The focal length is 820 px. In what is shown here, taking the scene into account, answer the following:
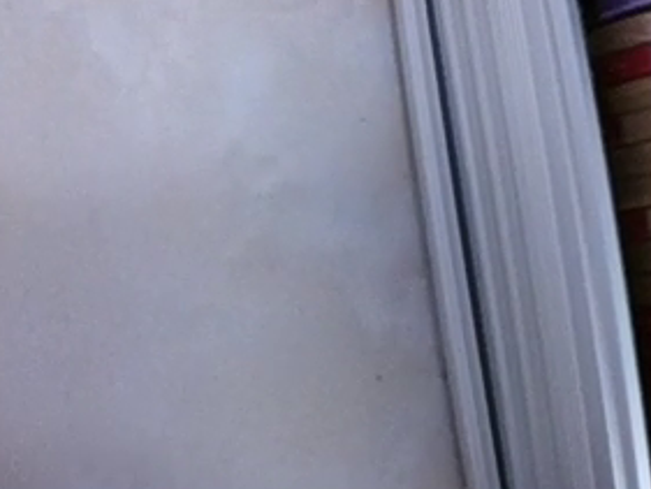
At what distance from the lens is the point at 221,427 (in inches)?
3.58

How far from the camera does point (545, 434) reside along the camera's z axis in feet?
0.277

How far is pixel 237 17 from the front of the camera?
0.098m

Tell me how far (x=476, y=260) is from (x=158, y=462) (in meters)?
0.043

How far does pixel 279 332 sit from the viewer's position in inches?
3.74

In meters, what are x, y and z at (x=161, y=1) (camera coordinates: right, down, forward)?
(-0.020, -0.029, 0.095)

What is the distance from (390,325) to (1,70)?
5.5 centimetres

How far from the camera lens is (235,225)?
95 millimetres

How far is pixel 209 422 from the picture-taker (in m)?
0.091

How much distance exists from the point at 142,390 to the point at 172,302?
0.010 meters

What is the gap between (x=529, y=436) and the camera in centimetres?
8.7

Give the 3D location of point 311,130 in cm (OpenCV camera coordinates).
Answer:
(-0.2, -1.4, 9.9)

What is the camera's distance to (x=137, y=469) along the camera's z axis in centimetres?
8.7

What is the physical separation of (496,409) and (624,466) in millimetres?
19

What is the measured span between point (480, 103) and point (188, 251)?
0.037 meters

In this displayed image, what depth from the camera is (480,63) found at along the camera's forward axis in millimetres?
89

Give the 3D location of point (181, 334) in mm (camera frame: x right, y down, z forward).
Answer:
(-16, 10, 91)
